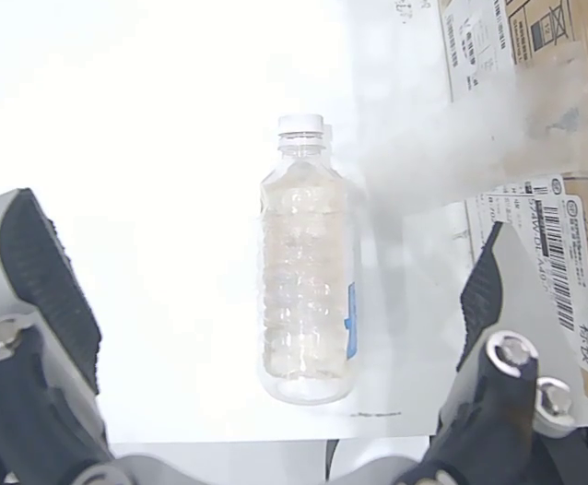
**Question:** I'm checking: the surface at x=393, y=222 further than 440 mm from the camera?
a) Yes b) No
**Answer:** b) No

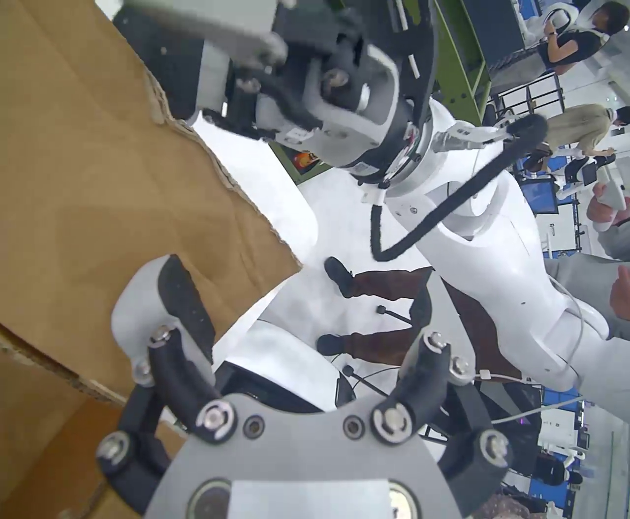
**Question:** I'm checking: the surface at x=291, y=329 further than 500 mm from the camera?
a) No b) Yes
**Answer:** b) Yes

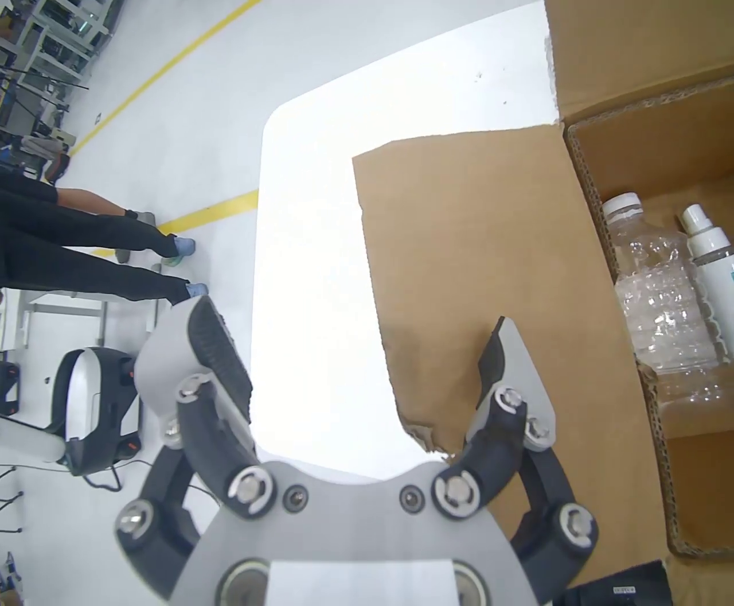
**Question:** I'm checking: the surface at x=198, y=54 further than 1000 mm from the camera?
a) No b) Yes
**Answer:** b) Yes

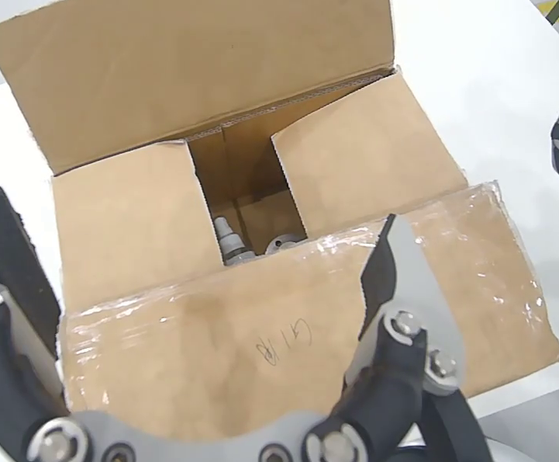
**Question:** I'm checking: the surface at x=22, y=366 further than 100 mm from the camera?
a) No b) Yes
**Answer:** a) No

